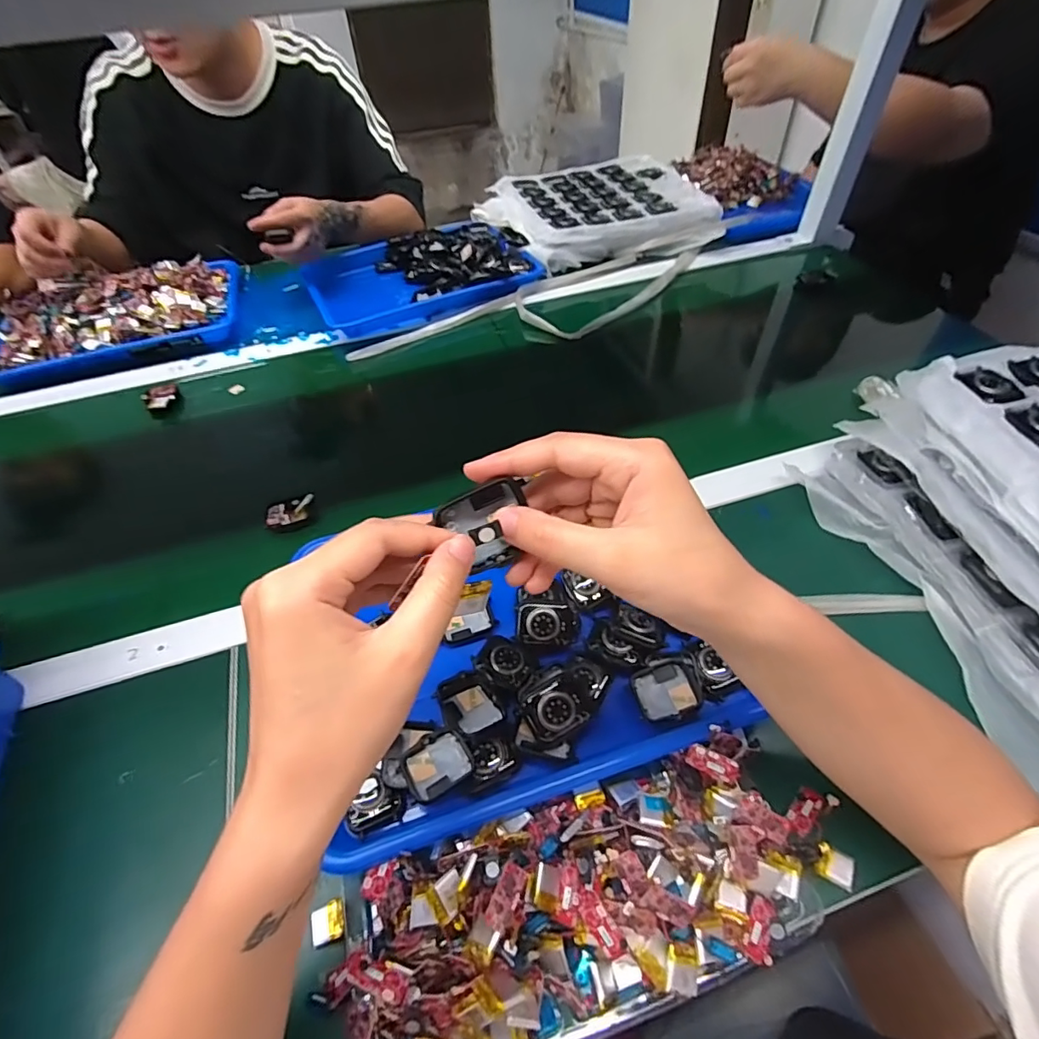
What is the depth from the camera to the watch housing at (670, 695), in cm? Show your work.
Edges: (638, 703), (695, 677)
Real size parallel to the image plane ≈ 4.3 cm
Apparent size = √((695 − 638)² + (703 − 677)²) = 63 px
Focal length ≈ 520 px
Distance = focal length × real size ÷ apparent size = 520 × 4.3 ÷ 63 = 35.5 cm
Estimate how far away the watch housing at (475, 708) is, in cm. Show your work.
Edges: (459, 674), (487, 731)
Real size parallel to the image plane ≈ 4.3 cm
Apparent size = √((487 − 459)² + (731 − 674)²) = 64 px
Distance = focal length × real size ÷ apparent size = 520 × 4.3 ÷ 64 = 34.9 cm
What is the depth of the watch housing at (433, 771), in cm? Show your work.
Edges: (407, 786), (466, 746)
Real size parallel to the image plane ≈ 4.6 cm
Apparent size = √((466 − 407)² + (786 − 746)²) = 71 px
Distance = focal length × real size ÷ apparent size = 520 × 4.6 ÷ 71 = 33.7 cm
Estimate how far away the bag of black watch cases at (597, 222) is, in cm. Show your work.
Edges: (475, 219), (693, 184)
Real size parallel to the image plane ≈ 35.8 cm
Apparent size = √((693 − 475)² + (219 − 184)²) = 221 px
Distance = focal length × real size ÷ apparent size = 520 × 35.8 ÷ 221 = 84.2 cm
